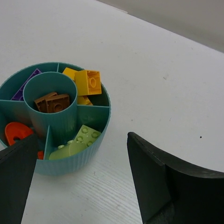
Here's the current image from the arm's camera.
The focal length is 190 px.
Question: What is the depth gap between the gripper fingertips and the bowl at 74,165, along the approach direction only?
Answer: 1.6 cm or so.

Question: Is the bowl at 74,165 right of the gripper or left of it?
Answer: Left, judging by the image.

